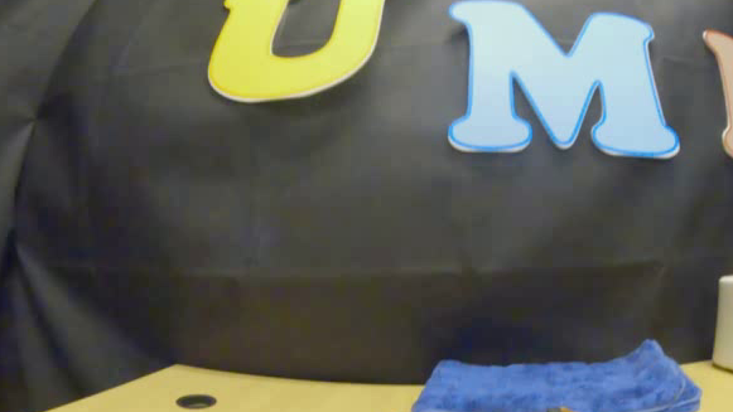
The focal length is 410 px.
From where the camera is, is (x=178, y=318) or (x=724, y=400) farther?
(x=178, y=318)

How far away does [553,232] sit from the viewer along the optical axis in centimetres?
52.0

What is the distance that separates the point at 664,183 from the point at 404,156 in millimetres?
409

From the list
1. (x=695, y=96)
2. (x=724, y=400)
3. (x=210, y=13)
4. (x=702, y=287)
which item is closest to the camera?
(x=724, y=400)

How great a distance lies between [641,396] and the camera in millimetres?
343

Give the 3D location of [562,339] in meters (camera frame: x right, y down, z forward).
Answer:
(0.279, 0.222, 0.505)

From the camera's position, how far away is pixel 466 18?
61.5cm

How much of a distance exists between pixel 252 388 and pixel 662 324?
0.656 metres

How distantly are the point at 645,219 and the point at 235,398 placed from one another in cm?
68.3

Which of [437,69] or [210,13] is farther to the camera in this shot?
[210,13]

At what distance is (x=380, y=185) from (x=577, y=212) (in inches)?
11.35

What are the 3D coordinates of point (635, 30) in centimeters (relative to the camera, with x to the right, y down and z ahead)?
(45.6, -39.1, 55.4)

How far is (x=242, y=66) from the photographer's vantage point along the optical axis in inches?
25.93

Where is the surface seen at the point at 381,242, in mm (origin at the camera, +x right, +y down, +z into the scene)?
(21, 58, 565)

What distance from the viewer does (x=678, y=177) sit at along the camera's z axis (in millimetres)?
497

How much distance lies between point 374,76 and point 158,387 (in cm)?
65.1

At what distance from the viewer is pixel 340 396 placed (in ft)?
1.715

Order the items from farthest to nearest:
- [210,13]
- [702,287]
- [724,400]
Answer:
1. [210,13]
2. [702,287]
3. [724,400]

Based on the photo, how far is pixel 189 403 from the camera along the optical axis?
18.35 inches

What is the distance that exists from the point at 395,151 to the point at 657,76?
1.595 feet

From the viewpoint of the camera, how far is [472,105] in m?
0.576

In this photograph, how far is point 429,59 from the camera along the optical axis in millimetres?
609
